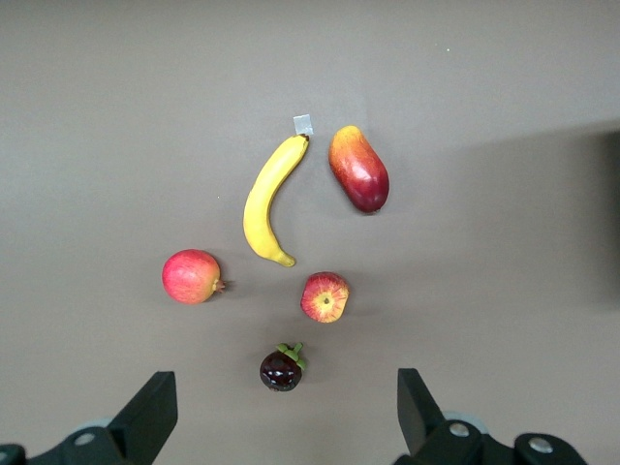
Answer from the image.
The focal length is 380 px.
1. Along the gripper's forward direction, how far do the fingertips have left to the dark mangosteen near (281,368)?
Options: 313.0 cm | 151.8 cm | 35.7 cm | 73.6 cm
35.7 cm
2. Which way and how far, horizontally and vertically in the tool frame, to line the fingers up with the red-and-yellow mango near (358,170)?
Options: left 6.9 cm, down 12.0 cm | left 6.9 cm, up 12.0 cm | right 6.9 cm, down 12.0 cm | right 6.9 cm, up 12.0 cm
right 6.9 cm, up 12.0 cm
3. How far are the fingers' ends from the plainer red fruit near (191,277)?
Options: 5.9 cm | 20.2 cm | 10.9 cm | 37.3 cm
37.3 cm
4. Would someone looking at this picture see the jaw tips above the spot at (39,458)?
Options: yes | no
yes
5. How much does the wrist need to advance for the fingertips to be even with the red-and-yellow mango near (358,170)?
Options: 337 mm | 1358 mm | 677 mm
337 mm
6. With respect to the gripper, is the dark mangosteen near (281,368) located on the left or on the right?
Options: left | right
left
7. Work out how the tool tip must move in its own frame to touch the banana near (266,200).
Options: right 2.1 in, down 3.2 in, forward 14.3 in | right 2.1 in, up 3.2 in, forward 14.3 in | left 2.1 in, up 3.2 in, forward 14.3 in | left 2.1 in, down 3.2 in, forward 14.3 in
left 2.1 in, up 3.2 in, forward 14.3 in
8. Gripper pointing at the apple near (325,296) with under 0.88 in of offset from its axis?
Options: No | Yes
No
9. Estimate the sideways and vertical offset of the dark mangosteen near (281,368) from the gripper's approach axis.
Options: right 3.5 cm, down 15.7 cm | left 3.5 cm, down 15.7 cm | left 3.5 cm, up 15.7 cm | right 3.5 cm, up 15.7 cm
left 3.5 cm, down 15.7 cm
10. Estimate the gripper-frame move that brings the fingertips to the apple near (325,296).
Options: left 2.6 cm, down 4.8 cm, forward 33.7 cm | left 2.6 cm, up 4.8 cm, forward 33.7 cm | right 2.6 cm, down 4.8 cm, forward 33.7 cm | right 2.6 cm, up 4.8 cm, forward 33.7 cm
right 2.6 cm, down 4.8 cm, forward 33.7 cm
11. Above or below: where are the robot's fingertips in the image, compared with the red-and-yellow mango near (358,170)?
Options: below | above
below
